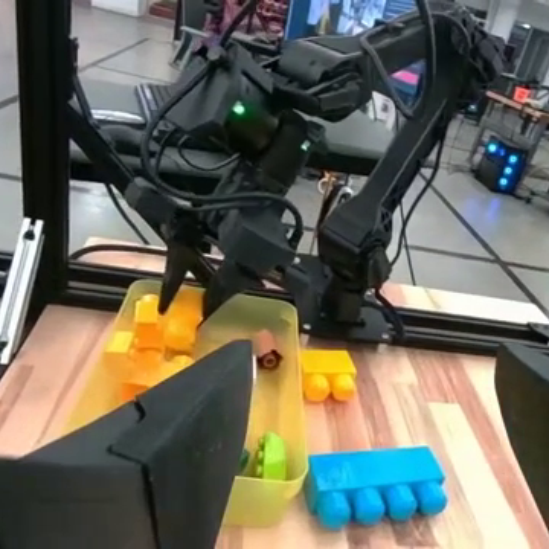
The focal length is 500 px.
the blue brick approach depth from the gripper tips ... 24 centimeters
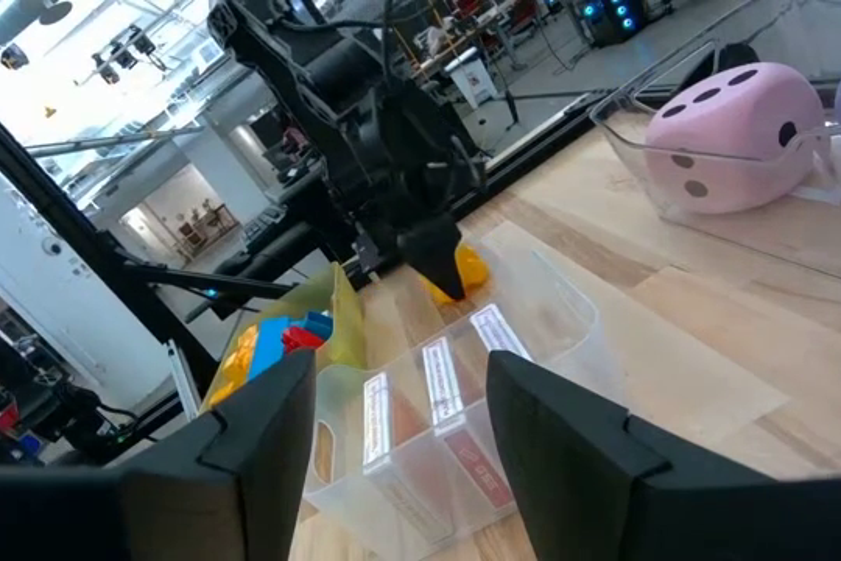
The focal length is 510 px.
the pink die approach depth from the gripper tips ... 26 centimeters
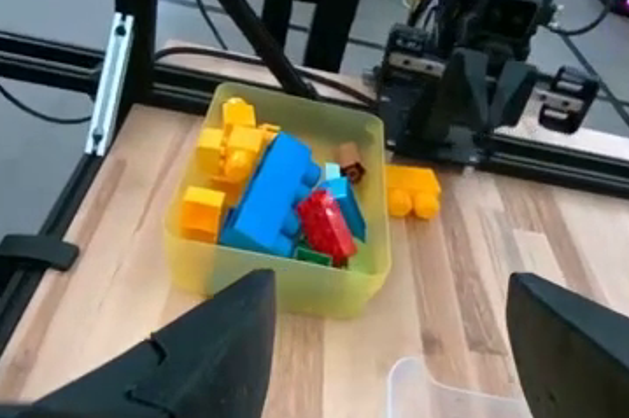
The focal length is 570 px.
the blue block located at (263,222) approach depth from the gripper tips ... 35 centimeters
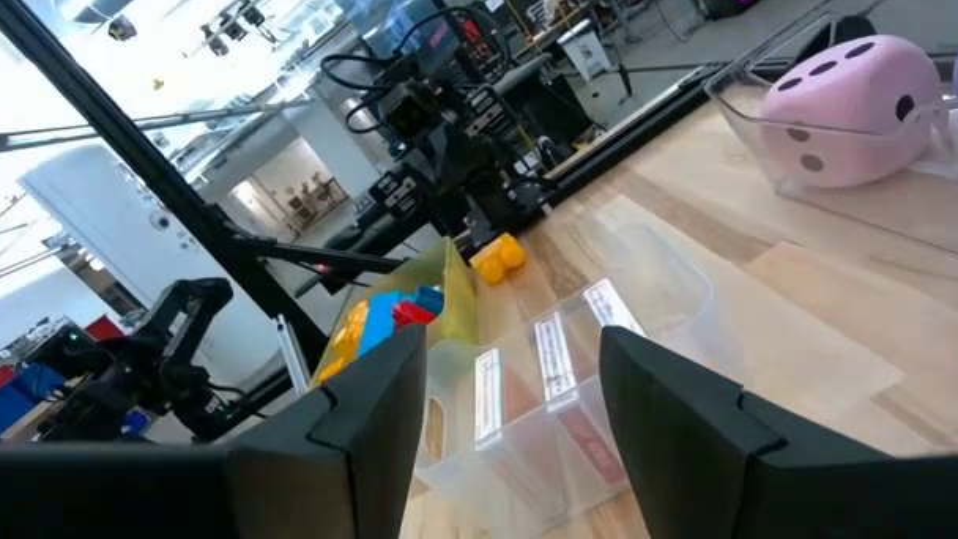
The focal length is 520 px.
the pink die approach depth from the gripper tips ... 26 centimeters
